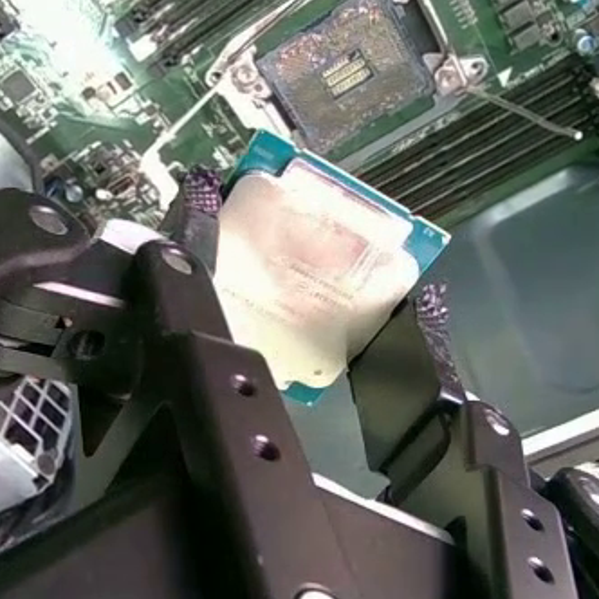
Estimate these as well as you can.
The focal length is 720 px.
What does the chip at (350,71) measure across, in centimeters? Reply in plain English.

Edge to edge, the chip at (350,71) spans 5.9 cm.

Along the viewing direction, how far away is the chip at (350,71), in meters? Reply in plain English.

From where the picture was taken, the chip at (350,71) is about 0.299 m away.

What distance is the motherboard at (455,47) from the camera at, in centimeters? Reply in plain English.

Along the camera's viewing axis, the motherboard at (455,47) is 29.4 cm out.

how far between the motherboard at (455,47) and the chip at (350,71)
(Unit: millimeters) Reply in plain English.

The direct distance between the motherboard at (455,47) and the chip at (350,71) works out to 44 mm.

